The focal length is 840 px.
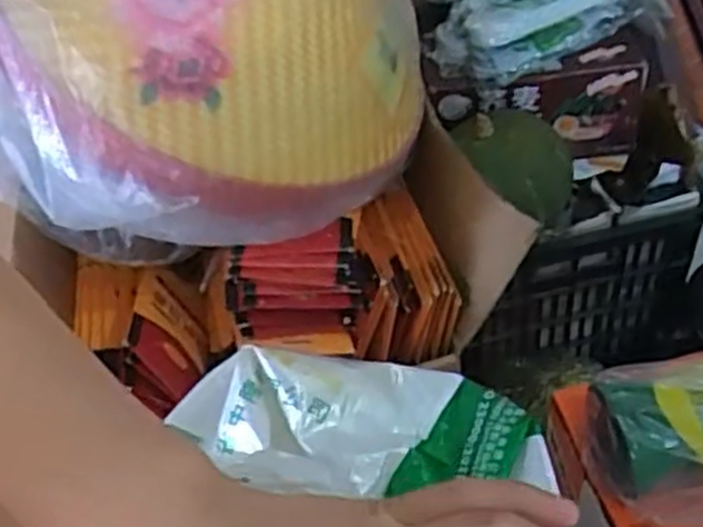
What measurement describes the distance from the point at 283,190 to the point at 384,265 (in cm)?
17.2

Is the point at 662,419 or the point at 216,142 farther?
the point at 216,142

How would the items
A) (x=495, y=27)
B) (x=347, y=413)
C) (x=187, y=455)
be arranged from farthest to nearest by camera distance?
(x=495, y=27) → (x=347, y=413) → (x=187, y=455)

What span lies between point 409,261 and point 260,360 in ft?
0.885

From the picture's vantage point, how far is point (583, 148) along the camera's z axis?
1.029m

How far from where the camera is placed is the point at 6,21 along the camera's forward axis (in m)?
0.678

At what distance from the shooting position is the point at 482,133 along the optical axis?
892 millimetres

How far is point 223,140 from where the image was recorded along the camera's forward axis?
732 mm

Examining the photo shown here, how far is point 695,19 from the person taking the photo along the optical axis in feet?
4.189

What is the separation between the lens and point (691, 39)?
132.4cm

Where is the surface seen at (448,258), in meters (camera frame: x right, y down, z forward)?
(0.097, -0.005, 0.831)

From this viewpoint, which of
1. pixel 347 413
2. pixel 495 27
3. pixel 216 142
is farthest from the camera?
pixel 495 27

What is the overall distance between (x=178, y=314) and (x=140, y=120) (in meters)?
0.213

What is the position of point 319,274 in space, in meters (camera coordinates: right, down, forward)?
(-0.028, 0.009, 0.755)

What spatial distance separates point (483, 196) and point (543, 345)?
0.375m

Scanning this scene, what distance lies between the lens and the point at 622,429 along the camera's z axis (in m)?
0.629

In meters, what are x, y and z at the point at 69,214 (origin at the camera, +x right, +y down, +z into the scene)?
(-0.223, -0.039, 0.684)

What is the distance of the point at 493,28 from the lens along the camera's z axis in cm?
90.6

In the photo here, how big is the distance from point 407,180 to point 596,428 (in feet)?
1.132

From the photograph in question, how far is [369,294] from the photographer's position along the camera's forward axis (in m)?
0.784

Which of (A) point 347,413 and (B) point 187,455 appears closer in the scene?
(B) point 187,455

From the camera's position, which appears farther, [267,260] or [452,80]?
[452,80]

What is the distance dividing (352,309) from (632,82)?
468 mm
